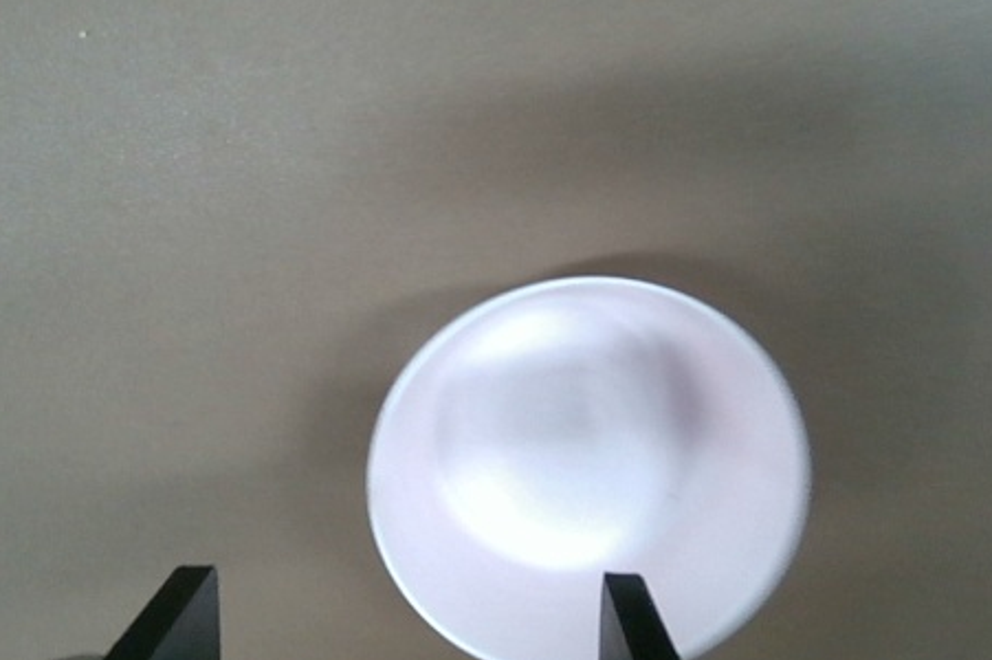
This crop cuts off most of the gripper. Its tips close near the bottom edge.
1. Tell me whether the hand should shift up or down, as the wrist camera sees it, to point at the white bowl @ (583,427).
Up.
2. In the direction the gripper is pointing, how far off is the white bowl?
4.3 in.
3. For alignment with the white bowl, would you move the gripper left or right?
Right.
